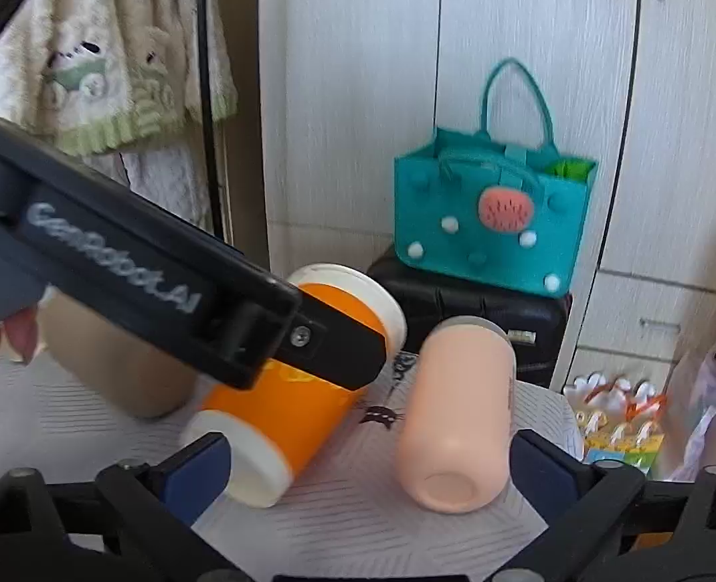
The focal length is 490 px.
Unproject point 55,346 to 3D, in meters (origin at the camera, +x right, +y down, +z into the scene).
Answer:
(-0.206, 0.034, 0.294)

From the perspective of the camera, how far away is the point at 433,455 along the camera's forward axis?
0.224 m

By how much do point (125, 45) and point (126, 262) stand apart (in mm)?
823

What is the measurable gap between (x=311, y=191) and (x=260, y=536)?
2.759ft

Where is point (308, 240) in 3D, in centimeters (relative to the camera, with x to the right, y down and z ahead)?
(-10.5, -10.7, 105.4)

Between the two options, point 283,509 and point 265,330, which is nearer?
point 265,330

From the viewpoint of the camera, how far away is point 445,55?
0.806 metres

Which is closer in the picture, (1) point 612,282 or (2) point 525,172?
(2) point 525,172

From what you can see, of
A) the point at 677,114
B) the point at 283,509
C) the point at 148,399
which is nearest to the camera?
the point at 283,509

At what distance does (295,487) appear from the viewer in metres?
0.256

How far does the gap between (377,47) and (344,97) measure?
0.116 metres

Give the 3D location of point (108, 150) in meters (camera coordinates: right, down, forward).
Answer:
(-0.413, -0.239, 0.737)

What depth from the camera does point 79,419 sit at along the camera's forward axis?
0.943 ft

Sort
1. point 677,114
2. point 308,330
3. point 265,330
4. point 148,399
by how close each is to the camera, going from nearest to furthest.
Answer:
point 265,330
point 308,330
point 148,399
point 677,114

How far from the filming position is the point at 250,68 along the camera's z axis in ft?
3.238

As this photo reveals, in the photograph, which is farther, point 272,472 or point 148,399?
point 148,399

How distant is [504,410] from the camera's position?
243mm

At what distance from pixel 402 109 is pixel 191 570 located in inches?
35.58

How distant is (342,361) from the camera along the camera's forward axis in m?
0.137

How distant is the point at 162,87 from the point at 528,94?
662mm

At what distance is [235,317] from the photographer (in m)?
0.094

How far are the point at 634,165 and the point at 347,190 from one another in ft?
1.815

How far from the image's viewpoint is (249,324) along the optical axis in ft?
0.310
